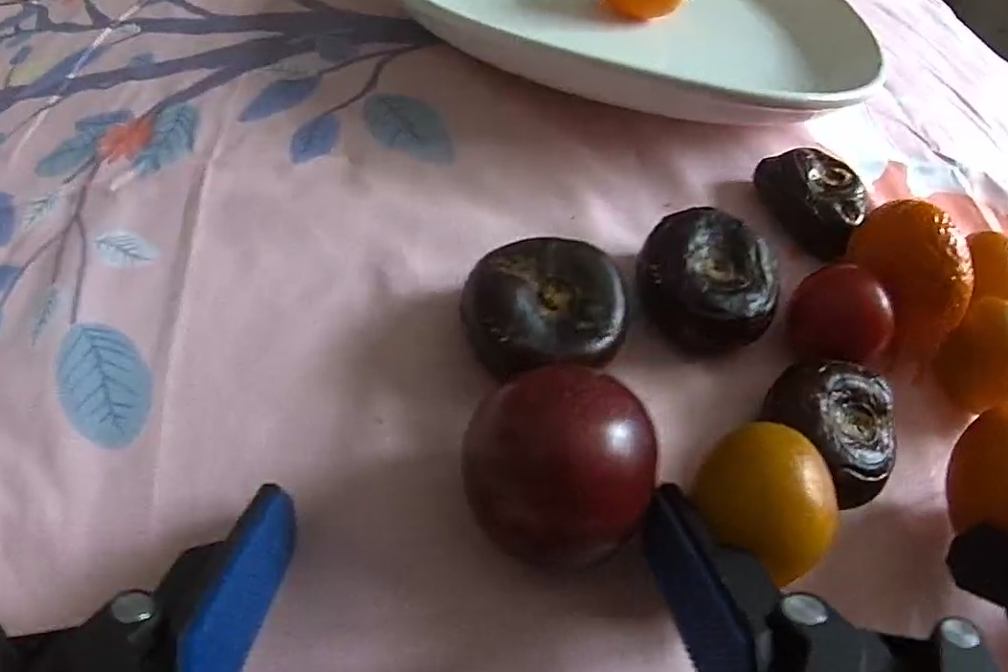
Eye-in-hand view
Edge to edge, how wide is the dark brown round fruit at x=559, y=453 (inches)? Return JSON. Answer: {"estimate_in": 1.4}
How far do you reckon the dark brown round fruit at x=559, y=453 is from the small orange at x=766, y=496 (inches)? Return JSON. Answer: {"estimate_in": 1.7}
